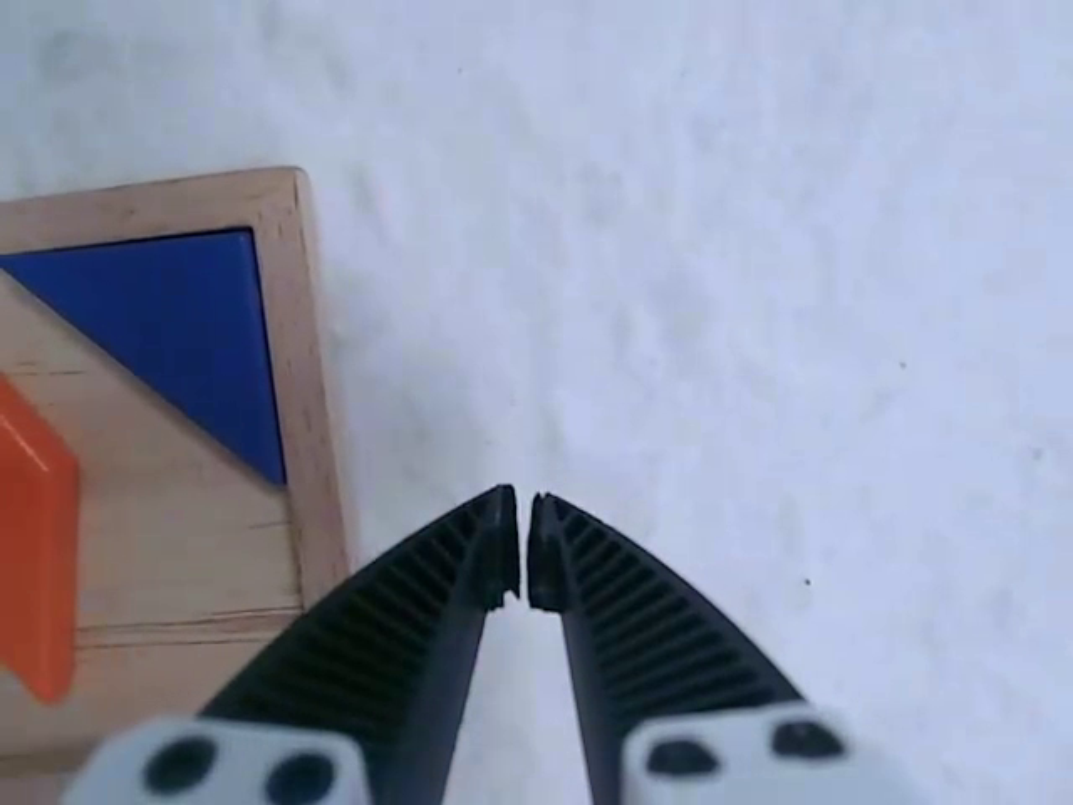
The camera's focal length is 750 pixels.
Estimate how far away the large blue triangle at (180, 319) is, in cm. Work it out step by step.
Real span ≈ 3.5 cm
Endpoints: (137, 374), (250, 233)
Span in pixels = √((250 − 137)² + (374 − 233)²) = 181 px
Depth = focal length × real span ÷ span in pixels = 750 × 3.5 ÷ 181 = 14.5 cm
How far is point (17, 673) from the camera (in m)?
0.150
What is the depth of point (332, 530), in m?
0.149
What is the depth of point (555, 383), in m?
0.150
